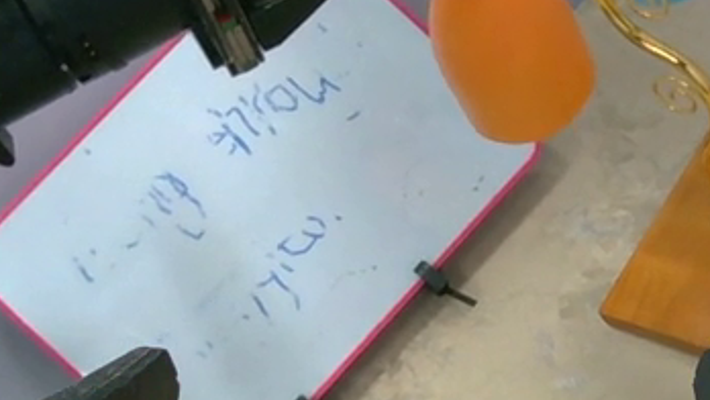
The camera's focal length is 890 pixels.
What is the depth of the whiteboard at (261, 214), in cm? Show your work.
Actual span ≈ 29.3 cm
Endpoints: (127, 91), (384, 327)
Span in the image = √((384 - 127)² + (327 - 91)²) = 349 px
Depth = focal length × actual span / span in the image = 890 × 29.3 / 349 = 74.7 cm
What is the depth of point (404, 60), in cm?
76.5
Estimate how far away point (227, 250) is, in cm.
74.2
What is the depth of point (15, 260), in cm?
72.6
